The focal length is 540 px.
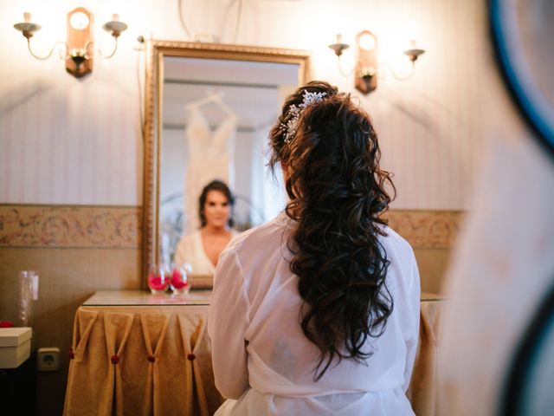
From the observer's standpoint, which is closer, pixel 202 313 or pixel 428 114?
pixel 202 313

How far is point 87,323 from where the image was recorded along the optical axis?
208 cm

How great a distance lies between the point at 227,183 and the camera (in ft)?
8.93

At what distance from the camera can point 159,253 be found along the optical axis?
104 inches

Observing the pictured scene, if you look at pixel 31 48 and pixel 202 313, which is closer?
pixel 202 313

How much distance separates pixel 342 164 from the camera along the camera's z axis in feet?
3.78

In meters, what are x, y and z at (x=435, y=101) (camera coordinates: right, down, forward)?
(0.89, -0.59, 3.01)

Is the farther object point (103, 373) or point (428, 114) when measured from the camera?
point (428, 114)

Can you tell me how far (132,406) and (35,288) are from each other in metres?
0.76

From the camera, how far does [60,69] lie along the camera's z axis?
8.61ft

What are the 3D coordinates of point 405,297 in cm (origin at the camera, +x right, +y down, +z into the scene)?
(30, 21, 127)

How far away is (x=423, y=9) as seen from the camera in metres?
3.05

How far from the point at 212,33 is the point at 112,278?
1336 millimetres

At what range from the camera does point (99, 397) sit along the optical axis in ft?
6.78

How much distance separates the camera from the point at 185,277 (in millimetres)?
2492

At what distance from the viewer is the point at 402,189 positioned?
2.97 metres

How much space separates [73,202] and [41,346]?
0.70m

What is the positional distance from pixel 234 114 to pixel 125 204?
702 millimetres

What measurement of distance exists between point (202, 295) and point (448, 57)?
1.90 m

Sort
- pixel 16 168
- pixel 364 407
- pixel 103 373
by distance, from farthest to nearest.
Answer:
pixel 16 168, pixel 103 373, pixel 364 407

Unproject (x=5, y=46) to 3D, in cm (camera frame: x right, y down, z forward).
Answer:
(-130, -77, 259)

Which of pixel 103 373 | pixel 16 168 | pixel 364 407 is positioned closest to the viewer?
pixel 364 407

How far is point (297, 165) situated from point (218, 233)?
1.59 m
